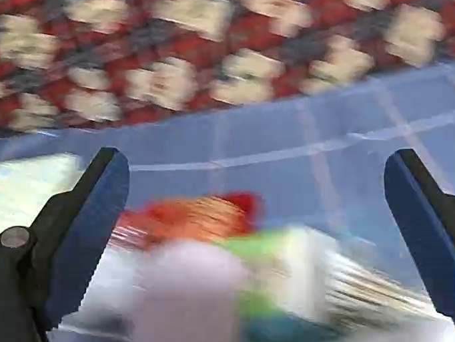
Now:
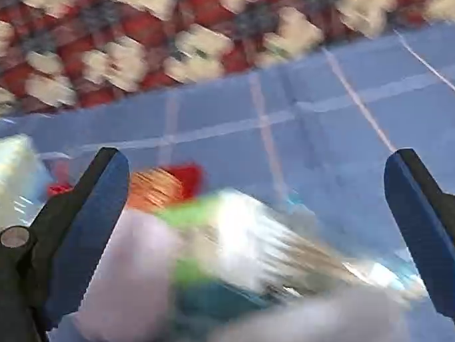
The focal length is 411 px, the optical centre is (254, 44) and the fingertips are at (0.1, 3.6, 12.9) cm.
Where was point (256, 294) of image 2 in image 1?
[325, 327]
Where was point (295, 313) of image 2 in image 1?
out of view
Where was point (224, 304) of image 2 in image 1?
[292, 337]
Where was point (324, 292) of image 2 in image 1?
[385, 323]
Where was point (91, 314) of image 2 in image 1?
out of view
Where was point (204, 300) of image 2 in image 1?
[272, 333]
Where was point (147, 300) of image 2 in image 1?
[209, 331]
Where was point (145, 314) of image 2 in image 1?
out of view
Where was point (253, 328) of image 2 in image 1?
out of view
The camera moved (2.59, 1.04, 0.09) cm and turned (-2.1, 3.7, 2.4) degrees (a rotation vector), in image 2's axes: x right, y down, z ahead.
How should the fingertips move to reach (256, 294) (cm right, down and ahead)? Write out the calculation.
Same point in image 1: (325, 327)
Lens distortion: too large to triangulate
Estimated depth ≈ 16.5 cm
Right of the camera ≈ 0.1 cm
Down from the camera ≈ 11.6 cm
Offset = (right, down, depth) − fingertips = (0.1, 11.6, 16.5) − (0.1, 3.6, 12.9) = (0.0, 8.0, 3.6) cm
Between the fingers? no
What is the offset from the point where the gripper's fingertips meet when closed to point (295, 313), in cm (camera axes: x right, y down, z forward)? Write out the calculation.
Same point in image 1: out of view, so can't triangulate
Estimated depth ≈ 13.8 cm
Right of the camera ≈ 1.6 cm
Down from the camera ≈ 10.7 cm
Offset = (right, down, depth) − fingertips = (1.6, 10.7, 13.8) − (0.1, 3.6, 12.9) = (1.5, 7.1, 0.9) cm
Between the fingers? no
